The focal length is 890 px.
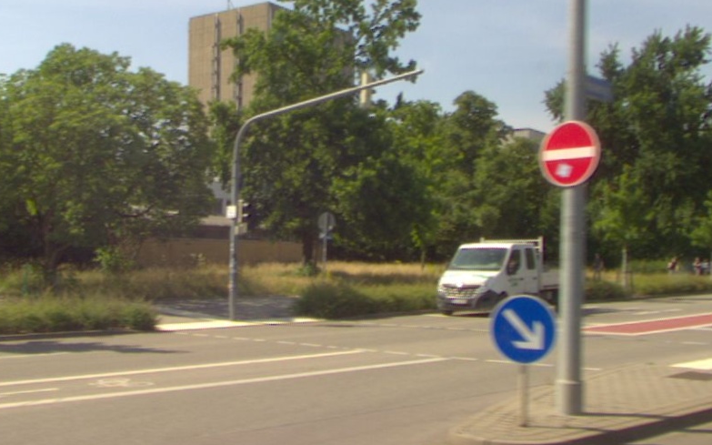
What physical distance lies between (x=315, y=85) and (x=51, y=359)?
31.5 meters

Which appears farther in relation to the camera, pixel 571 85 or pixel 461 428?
pixel 571 85

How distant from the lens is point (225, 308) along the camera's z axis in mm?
27620

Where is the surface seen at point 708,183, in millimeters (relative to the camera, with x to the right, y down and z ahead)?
(27614, -2858, 78230)

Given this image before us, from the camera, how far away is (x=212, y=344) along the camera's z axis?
18.1m

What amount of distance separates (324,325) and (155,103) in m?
8.69

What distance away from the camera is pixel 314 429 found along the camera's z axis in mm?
8626

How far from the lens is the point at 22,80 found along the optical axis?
27467 millimetres

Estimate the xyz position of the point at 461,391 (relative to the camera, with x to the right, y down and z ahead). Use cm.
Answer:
(129, 206, 1163)

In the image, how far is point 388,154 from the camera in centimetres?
3881

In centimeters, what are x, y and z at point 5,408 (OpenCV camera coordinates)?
(-386, 197, 932)

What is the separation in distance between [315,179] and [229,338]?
20.8 meters

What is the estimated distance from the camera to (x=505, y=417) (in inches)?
338

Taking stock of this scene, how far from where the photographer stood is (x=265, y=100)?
40166mm

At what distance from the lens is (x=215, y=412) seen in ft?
30.8

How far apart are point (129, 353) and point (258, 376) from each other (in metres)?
3.95

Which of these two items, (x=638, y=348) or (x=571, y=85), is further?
(x=571, y=85)

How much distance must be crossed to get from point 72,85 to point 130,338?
11.5 metres

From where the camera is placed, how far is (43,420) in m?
8.52

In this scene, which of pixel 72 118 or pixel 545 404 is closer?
pixel 545 404

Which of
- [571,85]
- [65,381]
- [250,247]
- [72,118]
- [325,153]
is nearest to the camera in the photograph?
[65,381]

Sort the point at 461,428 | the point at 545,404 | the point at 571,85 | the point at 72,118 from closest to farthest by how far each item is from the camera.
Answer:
the point at 461,428
the point at 545,404
the point at 72,118
the point at 571,85

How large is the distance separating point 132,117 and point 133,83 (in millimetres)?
1132
